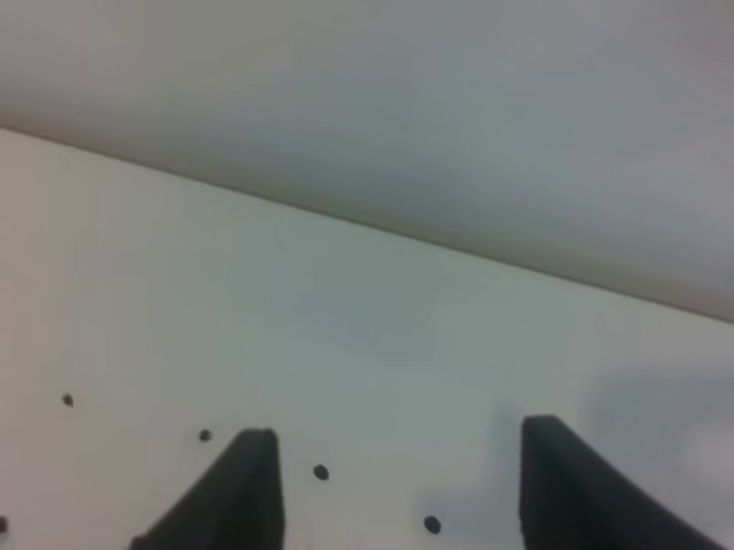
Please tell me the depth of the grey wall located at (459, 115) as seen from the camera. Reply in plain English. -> Depth: 51.5 cm.
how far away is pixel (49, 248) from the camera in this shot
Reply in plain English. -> I'd say 50.7 cm.
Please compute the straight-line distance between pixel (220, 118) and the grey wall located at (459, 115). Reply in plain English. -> About 20.9 cm apart.
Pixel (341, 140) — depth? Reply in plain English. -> It's roughly 57.2 cm from the lens.
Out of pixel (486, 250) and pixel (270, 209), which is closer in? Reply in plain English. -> Pixel (270, 209), it seems.
